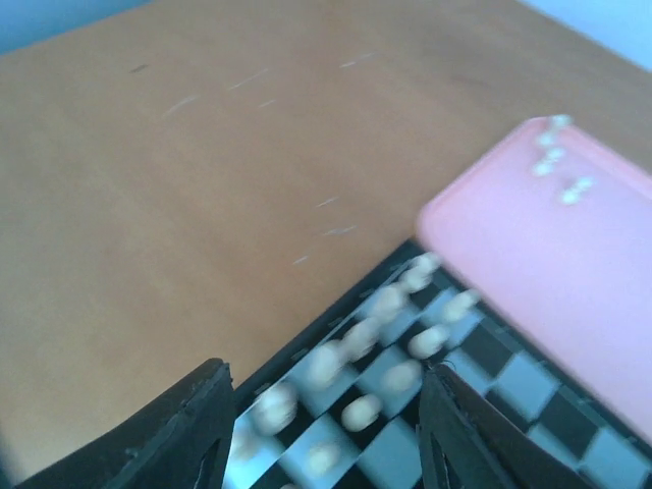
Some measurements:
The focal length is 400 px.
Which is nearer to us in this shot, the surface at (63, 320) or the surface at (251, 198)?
The surface at (63, 320).
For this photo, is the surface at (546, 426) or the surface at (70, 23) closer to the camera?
The surface at (546, 426).
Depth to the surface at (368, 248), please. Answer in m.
About 0.321 metres.
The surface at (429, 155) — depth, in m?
About 0.378 metres.
